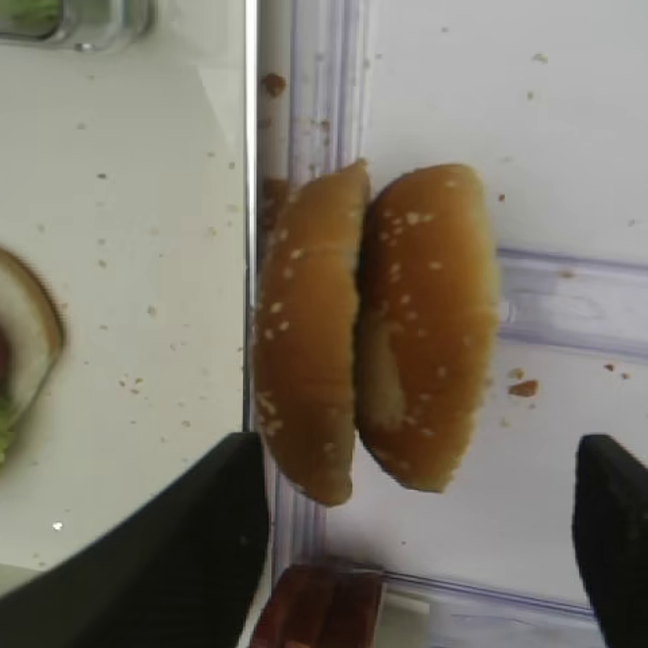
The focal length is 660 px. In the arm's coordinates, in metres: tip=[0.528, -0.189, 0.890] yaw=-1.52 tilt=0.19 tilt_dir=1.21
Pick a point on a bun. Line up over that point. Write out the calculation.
Bun: at (428, 277)
Spot straight below the gripper: (446, 403)
Gap right in the picture ≈ -0.006 m
Gap up in the picture ≈ 0.027 m
Picture right, in the arm's axes = (cos(yaw), sin(yaw)) = (cos(-1.52), sin(-1.52)) = (0.051, -0.999)
Picture up, in the arm's axes = (-sin(yaw), cos(yaw)) = (0.999, 0.051)
Move = gap right * picture right + gap up * picture up = -0.006 * (0.051, -0.999) + 0.027 * (0.999, 0.051) = (0.027, 0.007) m
Goal = tip + move = (0.528, -0.189) + (0.027, 0.007) = (0.555, -0.182) m
Distance to move = sqrt(0.027^2 + 0.007^2) = 0.028 m
Lined up before the move (within 0.02 m)? 0.028 >= 0.02, so no
